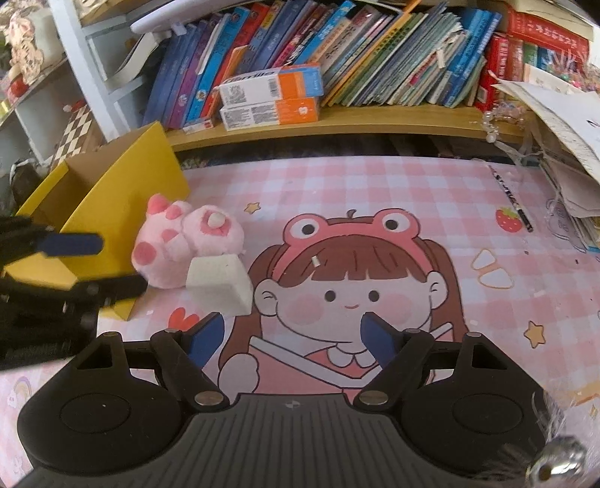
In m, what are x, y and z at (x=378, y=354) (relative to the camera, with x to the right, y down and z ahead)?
(0.038, 0.045, 0.110)

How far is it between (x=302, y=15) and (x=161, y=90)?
28.2 cm

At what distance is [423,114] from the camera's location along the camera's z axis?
353 millimetres

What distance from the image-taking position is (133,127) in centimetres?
45.6

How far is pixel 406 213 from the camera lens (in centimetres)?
28.1

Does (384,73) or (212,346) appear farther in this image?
(384,73)

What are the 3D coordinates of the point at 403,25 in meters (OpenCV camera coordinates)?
(0.160, -0.318, 0.277)

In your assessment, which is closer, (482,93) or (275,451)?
(275,451)

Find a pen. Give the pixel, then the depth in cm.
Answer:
[512, 197], 26.3 cm

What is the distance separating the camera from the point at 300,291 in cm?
24.4

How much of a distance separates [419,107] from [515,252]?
0.276 m

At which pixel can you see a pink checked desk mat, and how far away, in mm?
(413, 195), 297 mm

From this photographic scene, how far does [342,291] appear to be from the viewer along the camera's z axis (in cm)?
23.6

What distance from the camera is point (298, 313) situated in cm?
23.0

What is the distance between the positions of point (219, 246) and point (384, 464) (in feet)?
0.711

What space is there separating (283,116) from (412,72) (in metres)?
0.212

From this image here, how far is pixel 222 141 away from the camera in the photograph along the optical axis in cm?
41.0

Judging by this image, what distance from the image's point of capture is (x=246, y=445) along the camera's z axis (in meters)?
0.040

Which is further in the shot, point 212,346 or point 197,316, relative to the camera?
point 197,316
